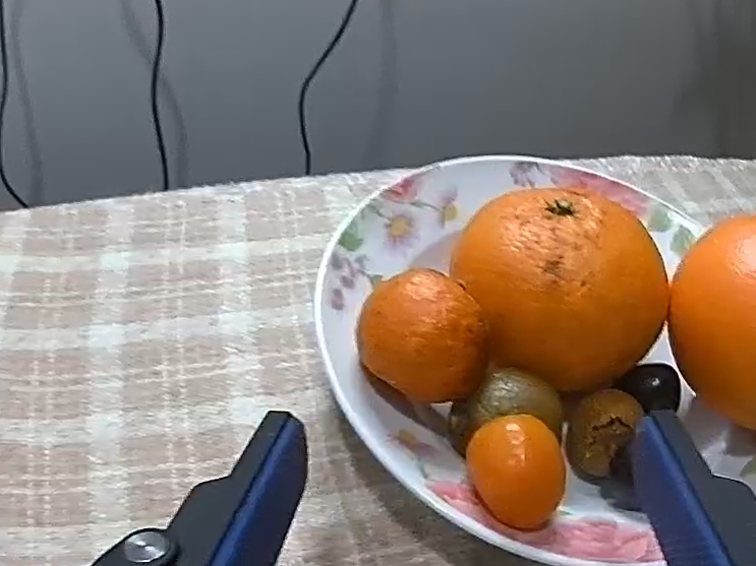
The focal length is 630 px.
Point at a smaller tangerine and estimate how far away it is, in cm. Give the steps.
Location: (422, 334)
Endpoints: (366, 297), (483, 374)
Size in the image = √((483 − 366)² + (374 − 297)²) = 140 px
True size ≈ 3.7 cm
Distance = focal length × true size / size in the image = 630 × 3.7 / 140 = 16.6 cm
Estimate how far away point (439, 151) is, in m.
0.524
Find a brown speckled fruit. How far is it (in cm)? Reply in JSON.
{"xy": [601, 428], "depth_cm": 17.9}
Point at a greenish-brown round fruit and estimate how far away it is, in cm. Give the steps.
Location: (508, 397)
Endpoints: (468, 402), (561, 400)
Size in the image = √((561 − 468)² + (402 − 400)²) = 93 px
True size ≈ 2.6 cm
Distance = focal length × true size / size in the image = 630 × 2.6 / 93 = 17.6 cm
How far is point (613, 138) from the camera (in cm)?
58.7
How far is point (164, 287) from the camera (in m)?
0.213
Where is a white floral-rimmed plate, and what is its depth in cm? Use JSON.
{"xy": [340, 254], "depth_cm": 20.1}
